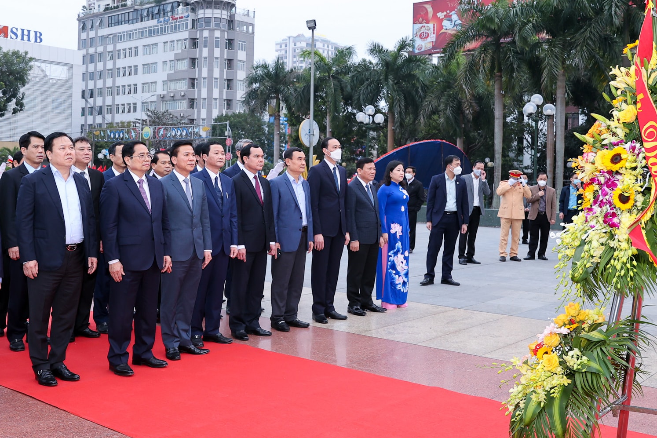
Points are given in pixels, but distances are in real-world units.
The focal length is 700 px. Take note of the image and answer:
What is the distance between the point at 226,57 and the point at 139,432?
72.8m

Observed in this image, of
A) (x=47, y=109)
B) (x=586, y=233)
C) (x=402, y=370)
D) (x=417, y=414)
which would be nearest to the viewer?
(x=586, y=233)

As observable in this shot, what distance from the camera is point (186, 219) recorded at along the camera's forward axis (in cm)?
555

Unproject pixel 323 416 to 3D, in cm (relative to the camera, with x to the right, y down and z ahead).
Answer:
(-3, 120, 421)

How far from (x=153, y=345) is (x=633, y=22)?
70.0 ft

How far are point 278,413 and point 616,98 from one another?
262cm

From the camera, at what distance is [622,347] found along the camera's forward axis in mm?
2979

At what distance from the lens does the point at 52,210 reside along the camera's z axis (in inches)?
190

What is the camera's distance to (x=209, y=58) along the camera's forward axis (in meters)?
72.9

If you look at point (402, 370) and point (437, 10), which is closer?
point (402, 370)

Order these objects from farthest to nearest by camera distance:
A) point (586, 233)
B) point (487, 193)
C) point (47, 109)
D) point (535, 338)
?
point (47, 109) > point (487, 193) > point (535, 338) > point (586, 233)

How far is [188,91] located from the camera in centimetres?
7406

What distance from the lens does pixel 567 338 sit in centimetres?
312

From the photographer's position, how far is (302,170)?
6669 mm

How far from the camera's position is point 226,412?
14.0ft

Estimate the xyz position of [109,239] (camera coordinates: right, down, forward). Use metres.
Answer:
(-1.58, 0.14, 5.07)

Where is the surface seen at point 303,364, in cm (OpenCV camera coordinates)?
(-19, 113, 544)

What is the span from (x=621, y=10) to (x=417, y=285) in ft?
53.7

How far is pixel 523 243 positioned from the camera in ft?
49.6

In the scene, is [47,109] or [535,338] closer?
[535,338]

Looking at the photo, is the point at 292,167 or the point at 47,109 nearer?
the point at 292,167

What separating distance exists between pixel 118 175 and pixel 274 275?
2125mm

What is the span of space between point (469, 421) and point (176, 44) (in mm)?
75216
